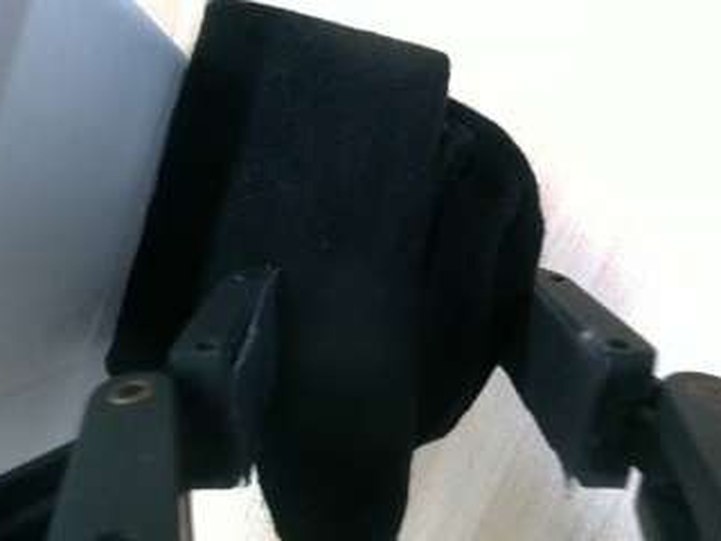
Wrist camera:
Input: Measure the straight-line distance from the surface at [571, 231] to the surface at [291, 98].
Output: My estimate is 73mm.
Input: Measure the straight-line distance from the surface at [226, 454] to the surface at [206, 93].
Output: My estimate is 68mm.
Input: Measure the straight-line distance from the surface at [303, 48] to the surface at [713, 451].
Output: My estimate is 89mm.
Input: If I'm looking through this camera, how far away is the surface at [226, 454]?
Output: About 70mm.
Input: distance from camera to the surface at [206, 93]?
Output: I'd estimate 95mm.
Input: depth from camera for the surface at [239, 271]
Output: 95mm from the camera.
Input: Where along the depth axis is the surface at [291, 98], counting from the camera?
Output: It's roughly 94mm from the lens.
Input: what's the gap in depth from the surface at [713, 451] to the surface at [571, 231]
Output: Around 63mm, I think.
